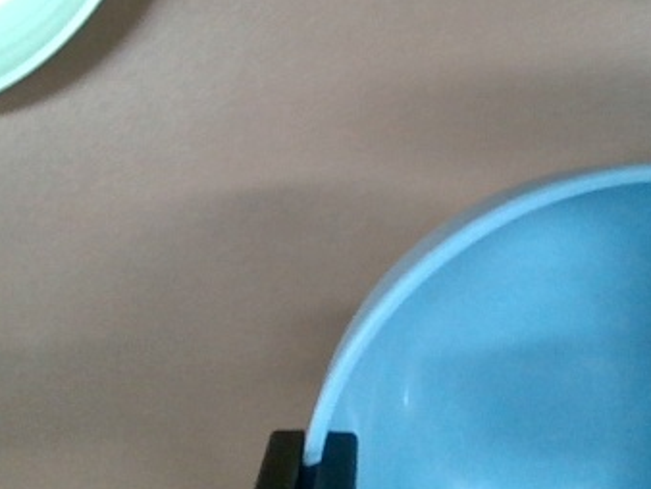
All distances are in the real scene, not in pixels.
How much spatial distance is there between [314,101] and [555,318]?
119mm

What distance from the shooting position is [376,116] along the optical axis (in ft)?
0.85

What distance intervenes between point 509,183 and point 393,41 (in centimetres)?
6.5

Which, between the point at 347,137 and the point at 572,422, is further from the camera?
the point at 347,137

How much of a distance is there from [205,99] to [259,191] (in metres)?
0.04

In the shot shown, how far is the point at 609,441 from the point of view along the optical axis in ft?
0.64

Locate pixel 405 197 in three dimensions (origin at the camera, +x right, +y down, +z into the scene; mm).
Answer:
(29, -17, 265)

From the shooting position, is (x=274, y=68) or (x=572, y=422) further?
(x=274, y=68)

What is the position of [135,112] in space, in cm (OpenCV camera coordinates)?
(-6.6, -4.6, 26.3)

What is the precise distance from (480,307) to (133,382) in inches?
5.97

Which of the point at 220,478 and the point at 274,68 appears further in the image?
the point at 220,478

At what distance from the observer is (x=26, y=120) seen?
0.27 m

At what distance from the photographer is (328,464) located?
0.479 ft

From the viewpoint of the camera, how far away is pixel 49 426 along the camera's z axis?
0.29 meters

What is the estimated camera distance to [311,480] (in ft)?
0.47

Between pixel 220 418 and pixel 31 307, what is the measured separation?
0.08 metres

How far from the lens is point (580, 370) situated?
7.50 inches

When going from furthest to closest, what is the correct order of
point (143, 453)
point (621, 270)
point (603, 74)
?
point (143, 453), point (603, 74), point (621, 270)

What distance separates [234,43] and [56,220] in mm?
90

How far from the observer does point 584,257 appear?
0.583ft

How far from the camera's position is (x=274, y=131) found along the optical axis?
10.35 inches

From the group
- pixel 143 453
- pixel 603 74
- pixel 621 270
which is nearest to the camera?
pixel 621 270

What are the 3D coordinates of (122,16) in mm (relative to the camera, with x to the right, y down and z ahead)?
(-70, -79, 257)
